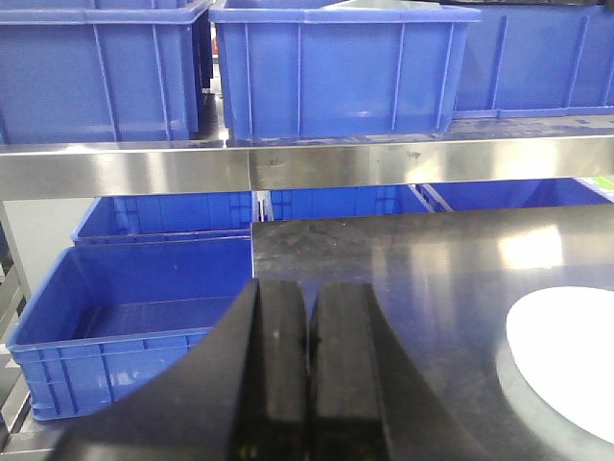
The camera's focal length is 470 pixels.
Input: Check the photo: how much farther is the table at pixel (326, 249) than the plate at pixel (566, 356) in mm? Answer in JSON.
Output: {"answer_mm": 160}
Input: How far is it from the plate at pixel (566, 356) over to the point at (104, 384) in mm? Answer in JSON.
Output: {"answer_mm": 719}
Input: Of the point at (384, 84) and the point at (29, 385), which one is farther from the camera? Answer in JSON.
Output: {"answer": "point at (29, 385)"}
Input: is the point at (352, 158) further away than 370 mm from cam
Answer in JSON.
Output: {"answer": true}
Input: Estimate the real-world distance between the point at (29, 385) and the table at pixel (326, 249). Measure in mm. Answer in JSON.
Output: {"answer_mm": 593}
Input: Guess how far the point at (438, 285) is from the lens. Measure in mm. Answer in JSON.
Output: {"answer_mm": 495}
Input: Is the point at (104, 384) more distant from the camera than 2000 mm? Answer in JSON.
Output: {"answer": false}
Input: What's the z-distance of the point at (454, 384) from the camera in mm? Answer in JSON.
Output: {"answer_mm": 374}
